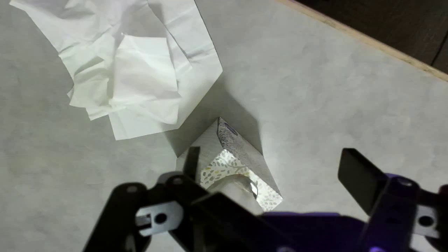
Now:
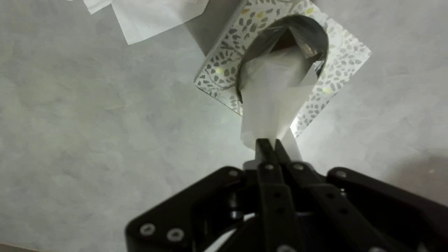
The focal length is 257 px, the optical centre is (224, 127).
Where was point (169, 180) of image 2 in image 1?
hidden
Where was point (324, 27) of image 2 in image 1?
[256, 183]
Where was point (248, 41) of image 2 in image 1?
[207, 185]
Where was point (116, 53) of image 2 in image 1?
[104, 144]
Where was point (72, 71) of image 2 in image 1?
[63, 152]
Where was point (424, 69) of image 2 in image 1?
[327, 182]
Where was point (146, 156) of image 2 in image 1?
hidden
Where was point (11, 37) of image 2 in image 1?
[13, 121]
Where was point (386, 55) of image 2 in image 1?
[303, 171]
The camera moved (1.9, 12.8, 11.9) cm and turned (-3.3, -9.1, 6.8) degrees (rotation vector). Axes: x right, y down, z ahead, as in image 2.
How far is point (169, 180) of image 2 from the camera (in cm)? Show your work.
In image 1: hidden, so can't triangulate
Depth ≈ 44.2 cm
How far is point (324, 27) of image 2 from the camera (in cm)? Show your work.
In image 1: (256, 183)
Lens distortion: small
With the camera's turn undone = (256, 183) rotated by (3.3, 9.1, -6.8) degrees = (304, 163)
Shift in y = 163 − 27 = 136 px
Pixels from centre = 163 − 127 = 36 px
Depth = (focal length × move down − pixels from centre × move ahead) / shift = (257 × 12.8 − 36 × 11.9) / 136 = (3289.6 − 428.4) / 136 = 2861.2 / 136 = 21.0 cm
